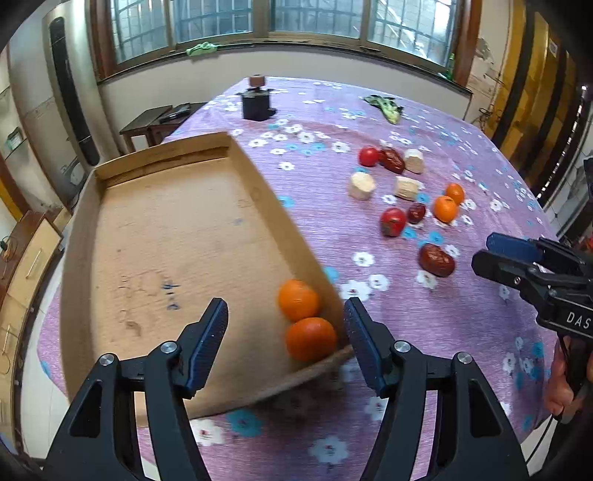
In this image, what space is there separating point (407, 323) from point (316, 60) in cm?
141.5

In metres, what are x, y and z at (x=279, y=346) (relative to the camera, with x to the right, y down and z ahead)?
(-0.005, 0.076, 0.154)

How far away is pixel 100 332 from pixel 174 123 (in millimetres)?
1305

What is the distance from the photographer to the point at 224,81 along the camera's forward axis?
1.158 m

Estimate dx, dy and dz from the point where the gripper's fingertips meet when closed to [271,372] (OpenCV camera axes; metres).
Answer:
(-0.009, 0.056, 0.011)

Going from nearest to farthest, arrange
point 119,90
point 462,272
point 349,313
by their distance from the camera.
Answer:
point 349,313 < point 462,272 < point 119,90

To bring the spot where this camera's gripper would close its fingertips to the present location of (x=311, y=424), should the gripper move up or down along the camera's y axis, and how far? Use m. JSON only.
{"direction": "down", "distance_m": 0.089}

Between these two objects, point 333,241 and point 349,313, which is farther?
point 333,241

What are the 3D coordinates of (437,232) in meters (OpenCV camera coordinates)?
(0.186, -0.012, 0.236)

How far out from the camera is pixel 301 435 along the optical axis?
0.372ft

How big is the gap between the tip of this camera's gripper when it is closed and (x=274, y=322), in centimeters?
4.4

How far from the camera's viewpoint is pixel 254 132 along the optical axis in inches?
14.04

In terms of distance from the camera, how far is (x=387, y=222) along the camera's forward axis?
21.5 cm

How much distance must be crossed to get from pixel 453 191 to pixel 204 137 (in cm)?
36.1

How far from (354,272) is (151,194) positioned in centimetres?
24.7

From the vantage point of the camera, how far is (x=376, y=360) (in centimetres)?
7.0

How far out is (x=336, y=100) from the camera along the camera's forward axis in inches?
19.65

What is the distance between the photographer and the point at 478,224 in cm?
24.8

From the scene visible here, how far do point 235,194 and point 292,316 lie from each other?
0.162 meters

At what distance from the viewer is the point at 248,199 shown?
9.99 inches

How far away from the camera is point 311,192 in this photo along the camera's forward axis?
267mm

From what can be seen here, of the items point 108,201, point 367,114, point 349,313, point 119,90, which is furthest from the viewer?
point 119,90

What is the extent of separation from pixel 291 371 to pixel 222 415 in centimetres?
5.9

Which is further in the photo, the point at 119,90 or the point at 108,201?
the point at 119,90

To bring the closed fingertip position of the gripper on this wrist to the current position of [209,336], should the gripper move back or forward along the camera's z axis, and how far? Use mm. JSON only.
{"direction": "back", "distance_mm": 42}

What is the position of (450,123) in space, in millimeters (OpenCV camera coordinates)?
(539, -392, 526)

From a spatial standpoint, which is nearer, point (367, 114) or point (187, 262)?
point (187, 262)
